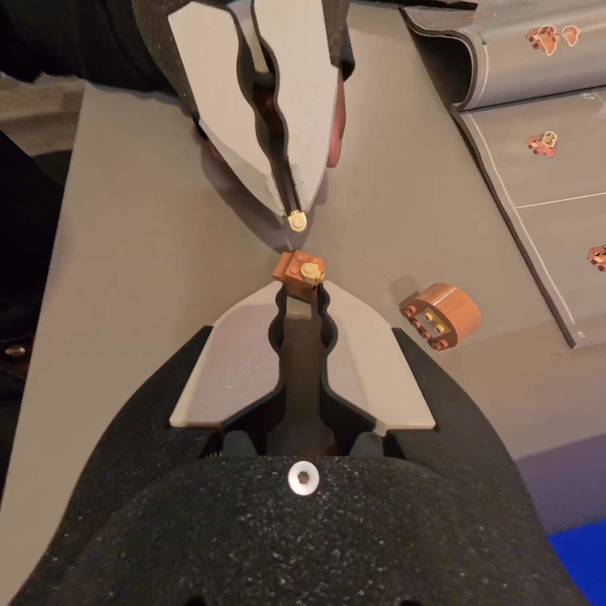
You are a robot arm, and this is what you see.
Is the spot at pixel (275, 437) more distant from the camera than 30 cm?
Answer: no
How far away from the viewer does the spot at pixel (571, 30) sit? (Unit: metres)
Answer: 0.172 m
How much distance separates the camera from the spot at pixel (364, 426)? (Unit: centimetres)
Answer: 6.6 cm
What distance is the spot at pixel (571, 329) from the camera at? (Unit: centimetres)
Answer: 14.6 cm
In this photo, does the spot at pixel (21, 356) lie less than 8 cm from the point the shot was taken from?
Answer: no
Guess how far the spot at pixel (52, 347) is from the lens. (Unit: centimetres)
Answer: 16.2 cm
